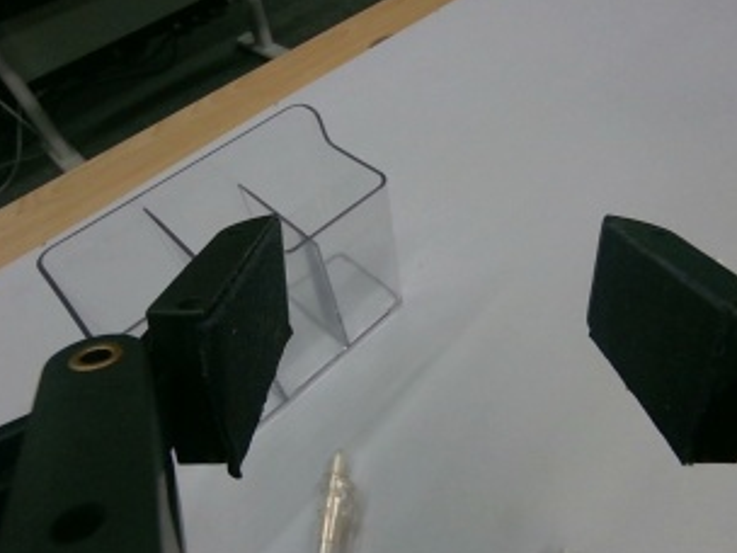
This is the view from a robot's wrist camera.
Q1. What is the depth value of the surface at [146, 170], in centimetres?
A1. roughly 43.6 centimeters

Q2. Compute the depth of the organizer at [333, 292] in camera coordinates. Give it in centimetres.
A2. roughly 24.1 centimeters

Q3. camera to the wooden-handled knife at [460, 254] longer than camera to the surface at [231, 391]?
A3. There isn't a wooden-handled knife in this view.

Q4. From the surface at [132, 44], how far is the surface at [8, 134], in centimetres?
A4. roughly 56.0 centimeters

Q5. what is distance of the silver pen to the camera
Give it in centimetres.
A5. roughly 22.1 centimeters

